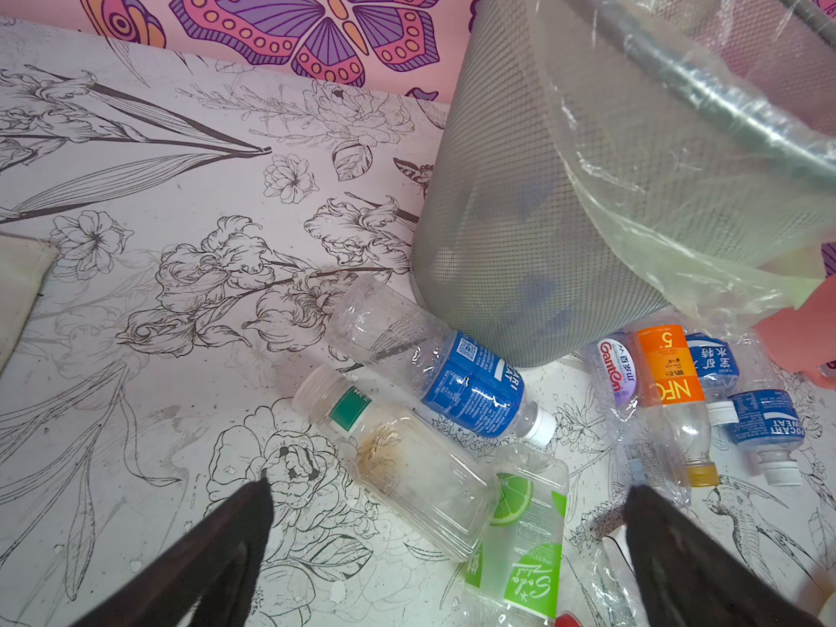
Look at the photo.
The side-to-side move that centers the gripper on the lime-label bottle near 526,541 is 0.054 metres right.
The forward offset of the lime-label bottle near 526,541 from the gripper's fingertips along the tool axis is 0.093 metres.
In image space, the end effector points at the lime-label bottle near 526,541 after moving down.
